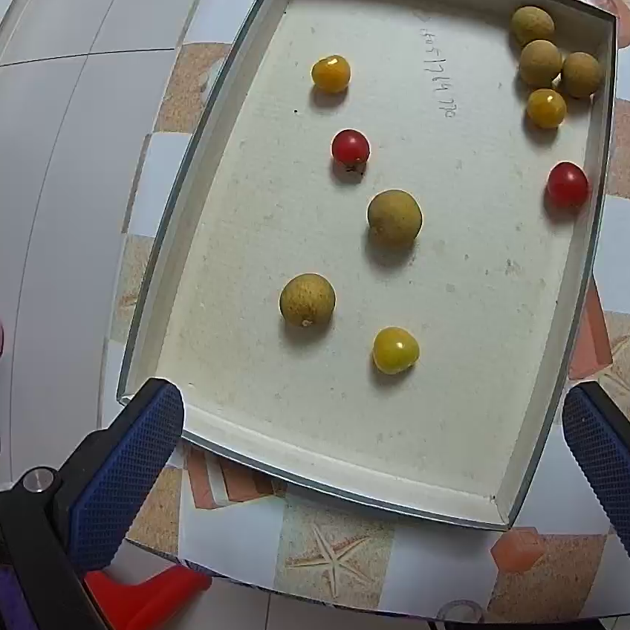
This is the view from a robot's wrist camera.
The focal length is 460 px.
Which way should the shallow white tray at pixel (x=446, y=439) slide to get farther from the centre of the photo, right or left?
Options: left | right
right
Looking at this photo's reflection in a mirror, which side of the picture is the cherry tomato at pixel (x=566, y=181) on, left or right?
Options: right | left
left
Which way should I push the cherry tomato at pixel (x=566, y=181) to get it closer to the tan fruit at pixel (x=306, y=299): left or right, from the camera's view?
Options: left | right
left
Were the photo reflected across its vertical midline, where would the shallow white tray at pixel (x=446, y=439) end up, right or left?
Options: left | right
left
